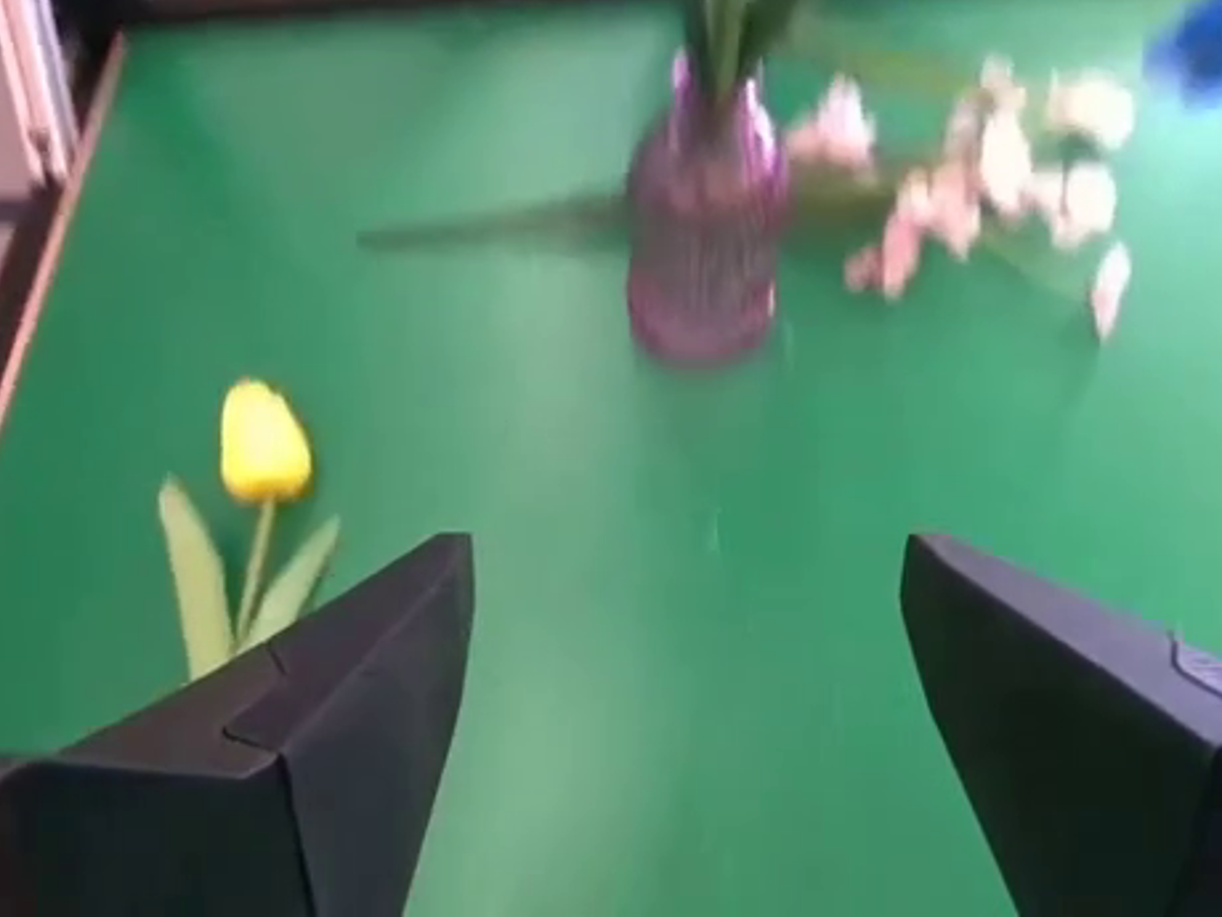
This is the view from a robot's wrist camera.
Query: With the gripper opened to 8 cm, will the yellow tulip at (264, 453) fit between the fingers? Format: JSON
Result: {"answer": true}
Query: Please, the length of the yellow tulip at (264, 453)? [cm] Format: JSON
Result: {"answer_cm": 4.5}
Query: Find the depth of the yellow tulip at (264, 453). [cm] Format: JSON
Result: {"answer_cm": 32.7}
